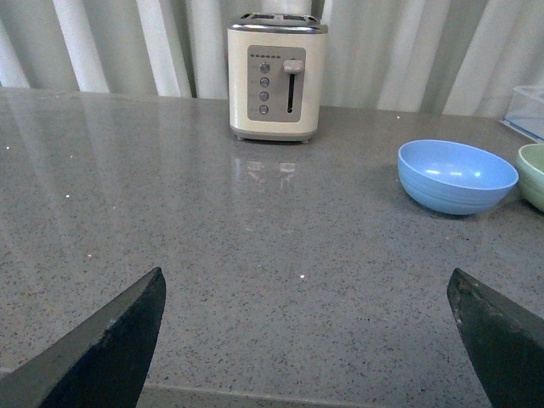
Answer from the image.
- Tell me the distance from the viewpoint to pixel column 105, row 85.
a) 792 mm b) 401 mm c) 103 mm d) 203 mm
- a)
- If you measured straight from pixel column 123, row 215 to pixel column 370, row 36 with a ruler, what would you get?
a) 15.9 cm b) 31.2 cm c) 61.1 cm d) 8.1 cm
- c)
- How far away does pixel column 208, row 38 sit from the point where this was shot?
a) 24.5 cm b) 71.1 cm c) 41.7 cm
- b)
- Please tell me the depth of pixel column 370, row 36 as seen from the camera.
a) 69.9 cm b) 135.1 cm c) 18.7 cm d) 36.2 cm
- a)
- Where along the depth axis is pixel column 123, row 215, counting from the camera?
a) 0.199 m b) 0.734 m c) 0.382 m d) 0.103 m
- c)
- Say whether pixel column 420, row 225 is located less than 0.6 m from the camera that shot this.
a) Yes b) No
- a)
